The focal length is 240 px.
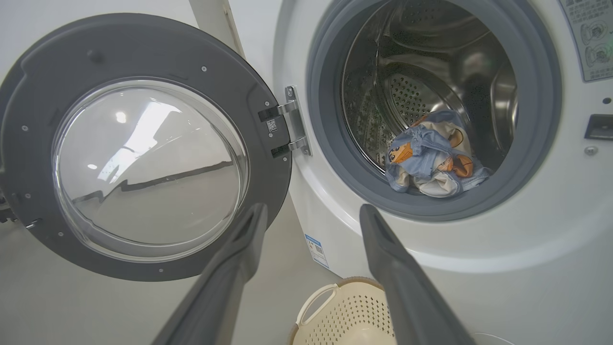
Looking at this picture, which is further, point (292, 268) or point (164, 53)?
point (292, 268)

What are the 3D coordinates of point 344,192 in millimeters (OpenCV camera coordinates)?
(79, 0, 476)

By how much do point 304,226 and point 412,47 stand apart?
0.53 meters

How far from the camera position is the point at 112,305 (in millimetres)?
743

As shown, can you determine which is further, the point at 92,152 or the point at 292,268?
the point at 292,268

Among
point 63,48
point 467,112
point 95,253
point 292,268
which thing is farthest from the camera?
point 292,268

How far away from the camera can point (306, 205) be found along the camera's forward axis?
57.5 centimetres

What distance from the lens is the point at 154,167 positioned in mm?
365

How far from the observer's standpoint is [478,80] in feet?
1.63

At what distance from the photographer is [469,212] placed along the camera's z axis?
0.30 meters

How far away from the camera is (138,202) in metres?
0.37

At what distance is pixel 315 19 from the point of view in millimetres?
327

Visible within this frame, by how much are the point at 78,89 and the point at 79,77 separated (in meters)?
0.02

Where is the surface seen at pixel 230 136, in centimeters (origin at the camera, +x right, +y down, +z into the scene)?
(-12.6, -9.5, 39.7)

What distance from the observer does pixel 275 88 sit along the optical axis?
0.44m

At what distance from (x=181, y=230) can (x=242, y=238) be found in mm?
405

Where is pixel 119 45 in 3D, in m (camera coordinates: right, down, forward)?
(-0.256, -0.204, 0.313)

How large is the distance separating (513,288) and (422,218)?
0.459 feet

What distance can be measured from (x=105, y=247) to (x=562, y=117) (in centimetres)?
62.7

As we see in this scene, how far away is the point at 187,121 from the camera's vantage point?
357mm

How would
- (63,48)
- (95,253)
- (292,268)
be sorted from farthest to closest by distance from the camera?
(292,268)
(95,253)
(63,48)

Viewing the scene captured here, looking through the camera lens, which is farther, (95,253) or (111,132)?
(95,253)

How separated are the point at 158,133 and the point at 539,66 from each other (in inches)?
17.82
